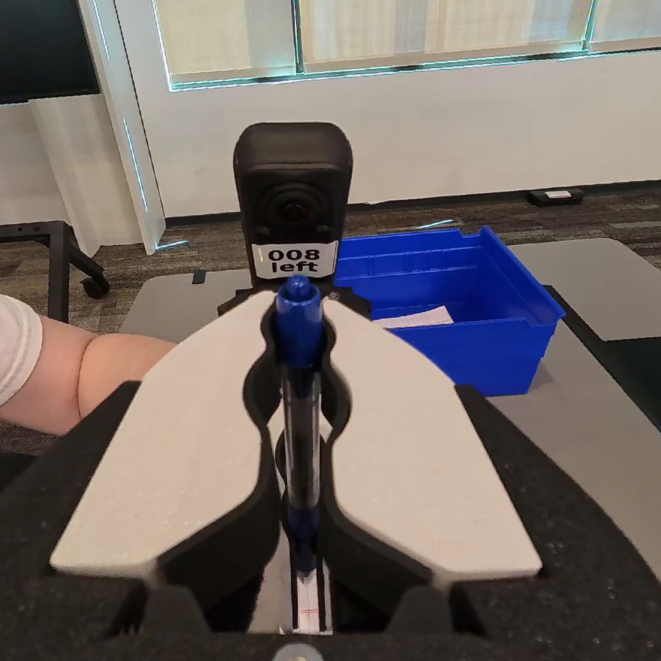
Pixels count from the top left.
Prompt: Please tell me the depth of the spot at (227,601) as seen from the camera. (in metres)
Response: 0.322 m

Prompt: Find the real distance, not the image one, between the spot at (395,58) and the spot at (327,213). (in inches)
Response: 112.6 in

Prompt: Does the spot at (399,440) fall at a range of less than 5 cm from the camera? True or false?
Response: false

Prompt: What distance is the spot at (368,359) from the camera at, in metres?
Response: 0.102 m

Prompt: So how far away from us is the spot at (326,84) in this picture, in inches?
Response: 104.0 in

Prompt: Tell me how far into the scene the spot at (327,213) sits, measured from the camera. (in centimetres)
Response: 20.1 cm

